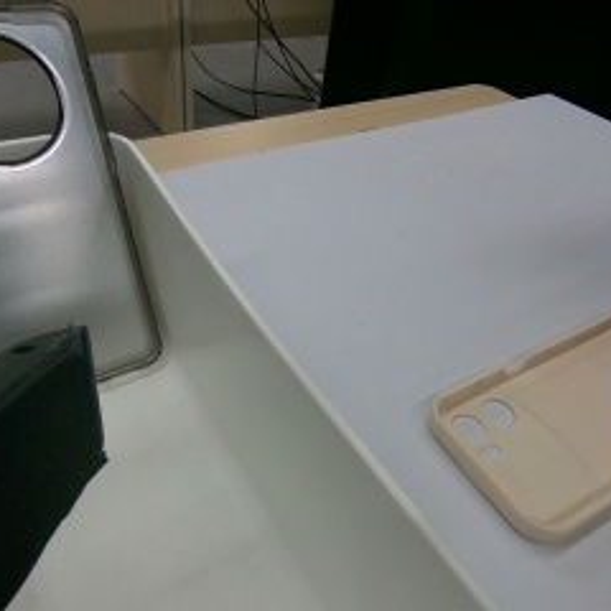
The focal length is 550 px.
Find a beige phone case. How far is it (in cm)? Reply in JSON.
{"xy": [528, 423], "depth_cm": 27.8}
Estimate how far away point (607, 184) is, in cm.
49.6
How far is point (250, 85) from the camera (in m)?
2.11
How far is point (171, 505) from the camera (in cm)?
22.4
